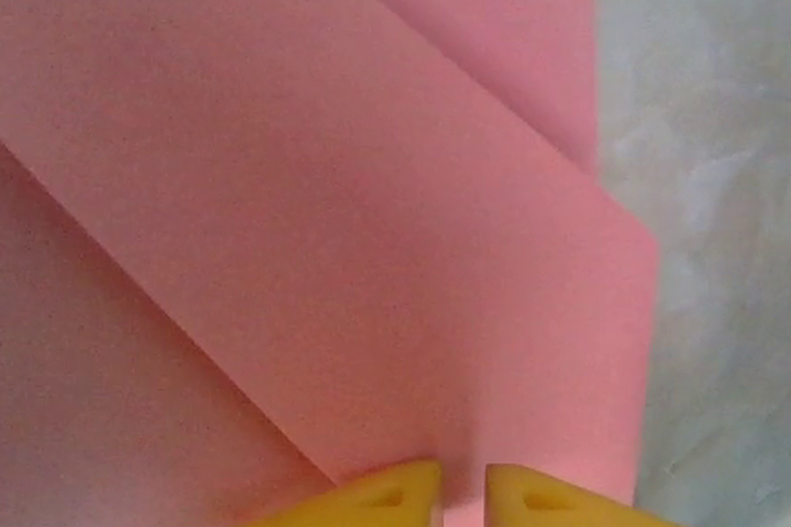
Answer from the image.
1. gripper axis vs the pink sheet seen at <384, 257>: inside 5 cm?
Yes.
